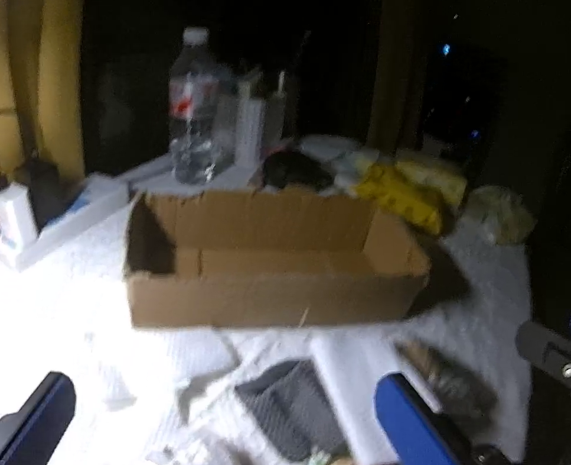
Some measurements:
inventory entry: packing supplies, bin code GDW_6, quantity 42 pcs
which is deeper the spot at 290,406 or the open cardboard box at 272,265
open cardboard box
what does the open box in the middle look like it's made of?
it looks like it's made of brown cardboard.
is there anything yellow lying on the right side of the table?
yes, a yellow packet
Depth estimate for the spot at 349,388, please. [cm] Number only.
21.4
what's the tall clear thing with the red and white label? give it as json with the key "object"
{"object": "plastic bottle"}
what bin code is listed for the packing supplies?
the bin code is GDW_6.
So how far away from us is the spot at 223,283 in this picture, in cm? Number only.
25.8
How much farther into the scene does the spot at 493,171 lie than the spot at 13,366, in cm? Number only.
173.4
